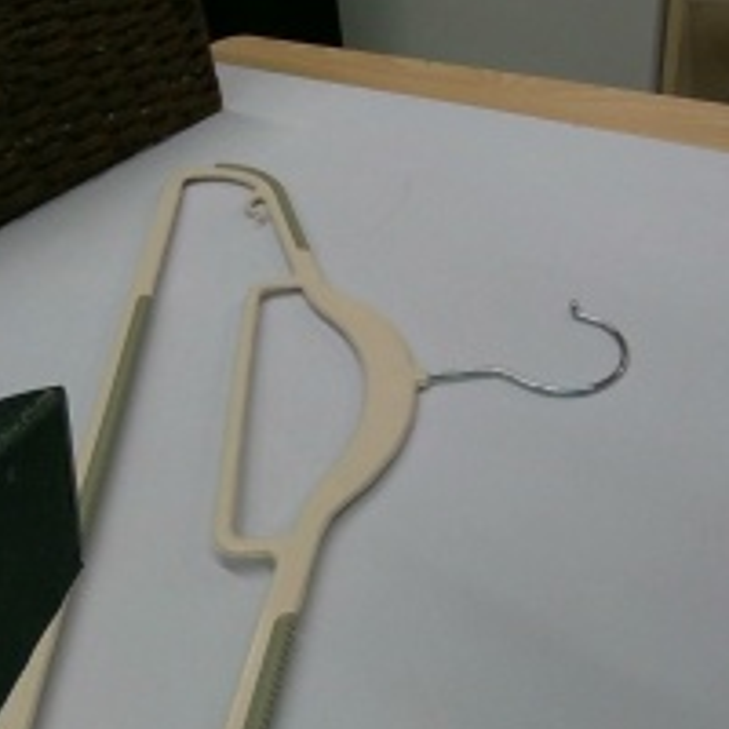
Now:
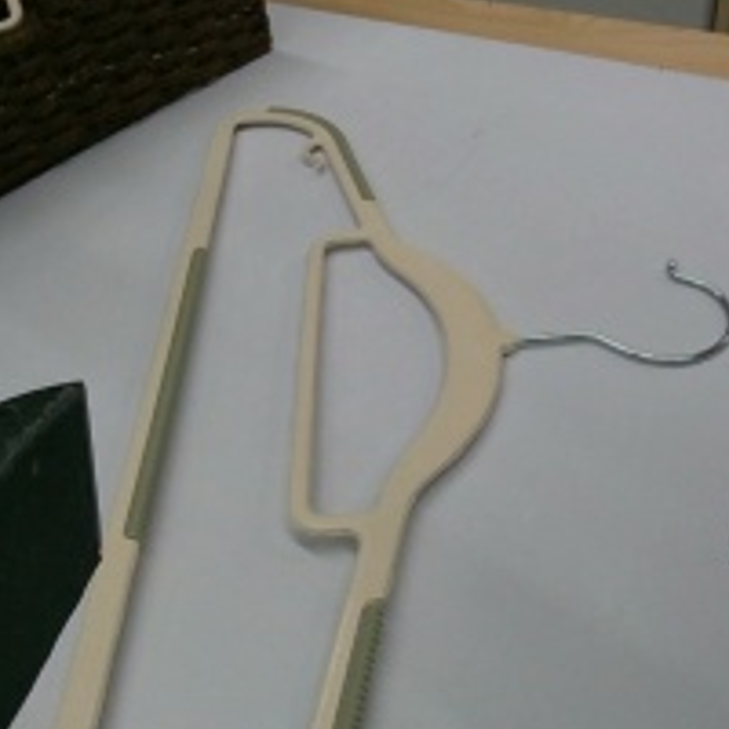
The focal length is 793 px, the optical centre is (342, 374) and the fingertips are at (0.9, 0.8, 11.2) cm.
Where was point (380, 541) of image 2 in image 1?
[295, 561]
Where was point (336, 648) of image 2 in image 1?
[249, 659]
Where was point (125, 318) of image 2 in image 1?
[73, 362]
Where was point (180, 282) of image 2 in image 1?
[125, 327]
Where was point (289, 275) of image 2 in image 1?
[226, 319]
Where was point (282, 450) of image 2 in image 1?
[211, 480]
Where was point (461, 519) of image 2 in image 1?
[373, 539]
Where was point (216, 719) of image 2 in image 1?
[138, 727]
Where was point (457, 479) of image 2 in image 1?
[369, 503]
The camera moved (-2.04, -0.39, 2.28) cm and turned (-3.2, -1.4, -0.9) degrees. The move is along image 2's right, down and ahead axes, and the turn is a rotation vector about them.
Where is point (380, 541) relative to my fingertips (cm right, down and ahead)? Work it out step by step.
In image 1: (295, 561)
Lens distortion: small
Without the rotation = (295, 561) rotated by (3.2, 1.4, 0.9) degrees = (312, 514)
Disparity in x = 312 - 380 = -68 px
Pixels from centre = 312 - 342 = -30 px
Depth = (focal length * move right - pixels from centre * move ahead) / disparity = (793 * (-2.04) - (-30) * 2.28) / (-68) = (-1617.72 - (-68.4)) / (-68) = -1549.32 / (-68) = 22.8 cm
Right of the camera = (x - centre x) * depth / focal length = (380 - 342) * 22.8 / 793 = 1.1 cm
Down from the camera = (y - centre y) * depth / focal length = (541 - 374) * 22.8 / 793 = 4.8 cm
Offset = (right, down, depth) - fingertips = (1.1, 4.8, 22.8) - (0.9, 0.8, 11.2) = (0.2, 4.0, 11.6) cm
Would the fingertips close on that exact spot? no
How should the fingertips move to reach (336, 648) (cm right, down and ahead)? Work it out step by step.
In image 1: (249, 659)
Lens distortion: small
Without the rotation = (249, 659) rotated by (3.2, 1.4, 0.9) degrees = (266, 608)
Disparity in x = 266 - 336 = -70 px
Pixels from centre = 266 - 342 = -76 px
Depth = (focal length * move right - pixels from centre * move ahead) / disparity = (793 * (-2.04) - (-76) * 2.28) / (-70) = (-1617.72 - (-173.28)) / (-70) = -1444.44 / (-70) = 20.6 cm
Right of the camera = (x - centre x) * depth / focal length = (336 - 342) * 20.6 / 793 = -0.2 cm
Down from the camera = (y - centre y) * depth / focal length = (648 - 374) * 20.6 / 793 = 7.1 cm
Offset = (right, down, depth) - fingertips = (-0.2, 7.1, 20.6) - (0.9, 0.8, 11.2) = (-1.1, 6.3, 9.4) cm
Would the fingertips close on that exact spot? no
